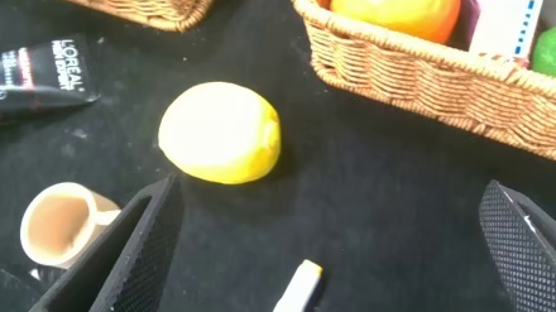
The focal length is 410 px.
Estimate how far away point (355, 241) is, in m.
0.258
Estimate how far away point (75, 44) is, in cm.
35.3
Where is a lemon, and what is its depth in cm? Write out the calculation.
Location: (220, 126)
Edge pixels: (211, 181), (231, 83)
Size in pixels = √((231 − 211)² + (181 − 83)²) = 100 px
Actual size ≈ 6.1 cm
Distance = focal length × actual size / size in pixels = 410 × 6.1 / 100 = 25.0 cm
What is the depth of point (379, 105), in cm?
28.0
